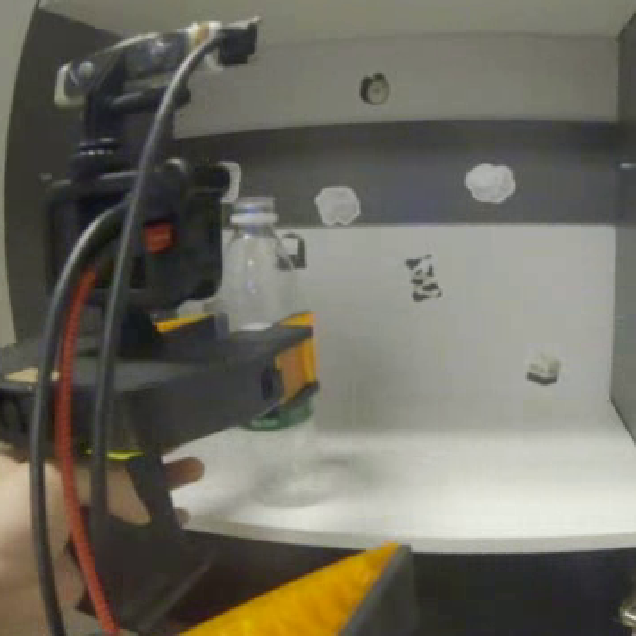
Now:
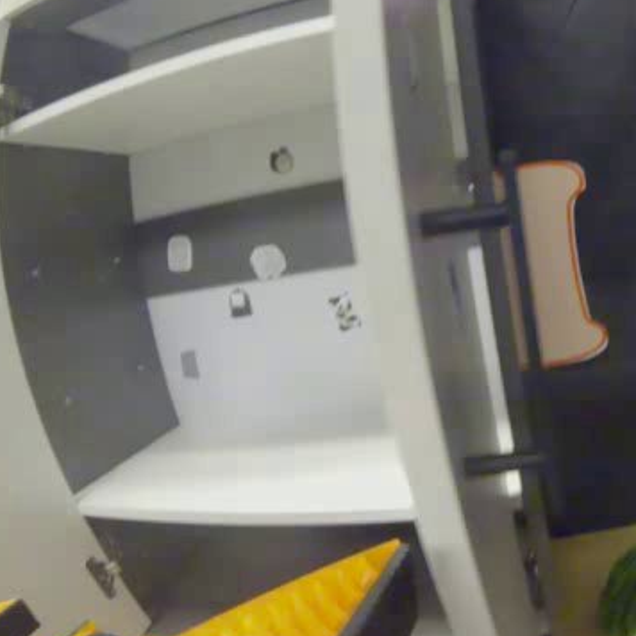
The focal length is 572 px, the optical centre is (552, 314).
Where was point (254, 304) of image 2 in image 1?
[310, 255]
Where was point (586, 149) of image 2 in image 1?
out of view
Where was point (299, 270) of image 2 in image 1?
[375, 221]
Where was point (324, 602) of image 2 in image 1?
on the gripper
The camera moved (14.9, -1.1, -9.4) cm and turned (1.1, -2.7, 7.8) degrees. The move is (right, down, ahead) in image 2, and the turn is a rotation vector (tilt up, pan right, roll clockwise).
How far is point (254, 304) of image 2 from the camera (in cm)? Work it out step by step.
In image 1: (310, 255)
Lens distortion: too large to triangulate
Depth by eye: about 67.1 cm
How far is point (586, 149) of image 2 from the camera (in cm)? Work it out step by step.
In image 1: out of view, so can't triangulate
Depth by eye: about 74.7 cm
